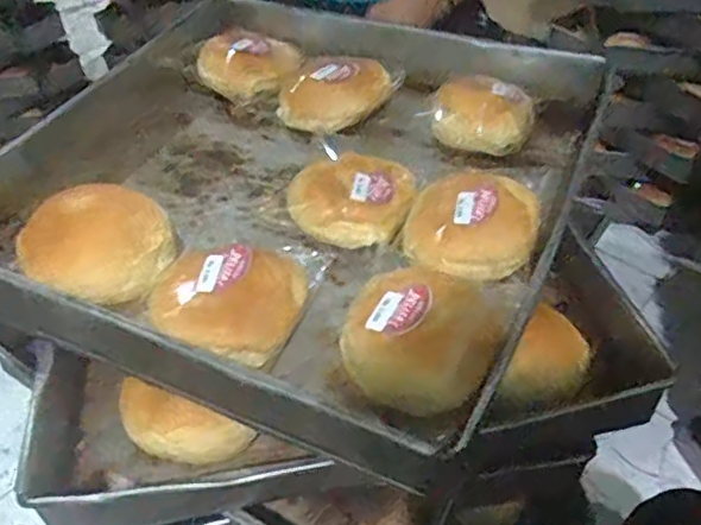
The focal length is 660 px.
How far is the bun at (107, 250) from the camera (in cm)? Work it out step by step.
Opposite edges: (15, 243), (180, 243)
Real size ~ 11.9 cm
Size in the image = 180 - 15 = 165 px
Depth = focal length * real size / size in the image = 660 * 11.9 / 165 = 47.6 cm
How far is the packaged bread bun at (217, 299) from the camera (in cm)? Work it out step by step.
Opposite edges: (163, 273), (297, 323)
Real size ~ 9.3 cm
Size in the image = sqrt((297 - 163)**2 + (323 - 273)**2) = 143 px
Depth = focal length * real size / size in the image = 660 * 9.3 / 143 = 42.9 cm
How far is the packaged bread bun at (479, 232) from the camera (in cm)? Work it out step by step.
Opposite edges: (402, 226), (539, 226)
Real size ~ 9.7 cm
Size in the image = 539 - 402 = 137 px
Depth = focal length * real size / size in the image = 660 * 9.7 / 137 = 46.7 cm
